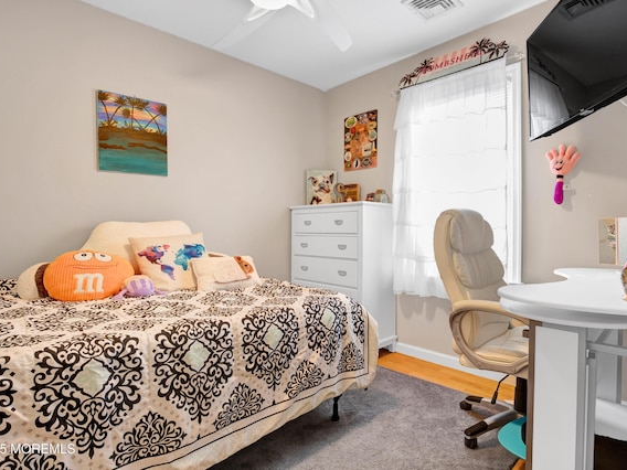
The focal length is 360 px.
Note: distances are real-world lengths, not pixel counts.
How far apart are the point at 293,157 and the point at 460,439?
110 inches

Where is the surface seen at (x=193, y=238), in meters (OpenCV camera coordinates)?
(-0.82, 0.03, 2.53)

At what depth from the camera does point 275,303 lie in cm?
183

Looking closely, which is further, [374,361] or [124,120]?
[124,120]

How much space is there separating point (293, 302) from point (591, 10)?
1.82m

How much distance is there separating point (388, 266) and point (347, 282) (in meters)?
0.41

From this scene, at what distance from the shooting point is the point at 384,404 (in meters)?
2.22

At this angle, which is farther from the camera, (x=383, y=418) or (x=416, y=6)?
(x=416, y=6)

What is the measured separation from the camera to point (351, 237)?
302cm

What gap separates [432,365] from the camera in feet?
9.52

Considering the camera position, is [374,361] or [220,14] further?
[220,14]

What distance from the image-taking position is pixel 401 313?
10.6 ft

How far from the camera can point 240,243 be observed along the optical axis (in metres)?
3.32

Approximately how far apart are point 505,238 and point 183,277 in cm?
216

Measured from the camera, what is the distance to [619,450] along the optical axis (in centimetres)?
138

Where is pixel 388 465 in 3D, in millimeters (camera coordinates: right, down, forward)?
(334, 1030, 1627)

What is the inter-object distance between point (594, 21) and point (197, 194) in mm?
2690

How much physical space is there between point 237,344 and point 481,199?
2.02 meters

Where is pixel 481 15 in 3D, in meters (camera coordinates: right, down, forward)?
(1.18, -1.53, 2.54)

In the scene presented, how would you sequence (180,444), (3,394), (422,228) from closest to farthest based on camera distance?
1. (3,394)
2. (180,444)
3. (422,228)

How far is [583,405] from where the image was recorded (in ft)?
3.27

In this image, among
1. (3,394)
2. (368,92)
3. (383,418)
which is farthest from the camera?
(368,92)

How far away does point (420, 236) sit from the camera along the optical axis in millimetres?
2953
